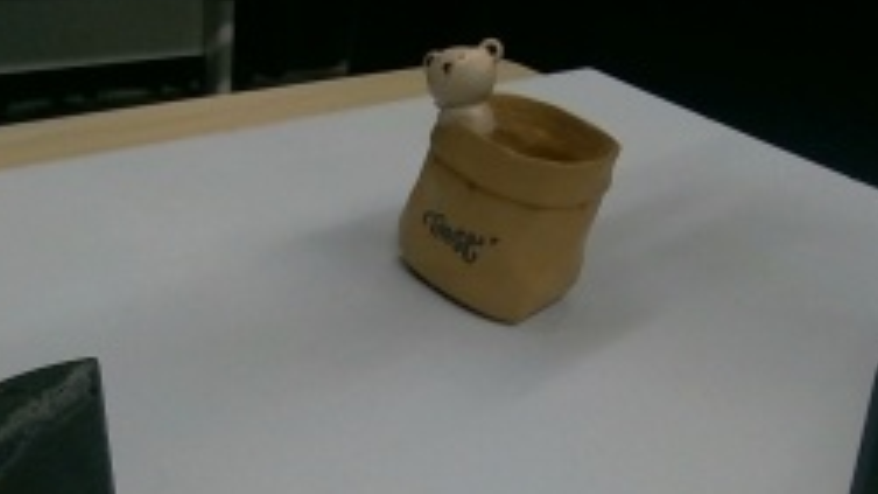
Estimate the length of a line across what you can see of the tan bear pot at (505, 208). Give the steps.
True size ≈ 9.9 cm
Edge pixels: (455, 303), (525, 101)
Size in the image = sqrt((525 - 455)^2 + (303 - 101)^2) = 214 px
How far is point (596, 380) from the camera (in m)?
0.32
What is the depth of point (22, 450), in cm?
7.0
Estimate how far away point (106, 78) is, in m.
2.04
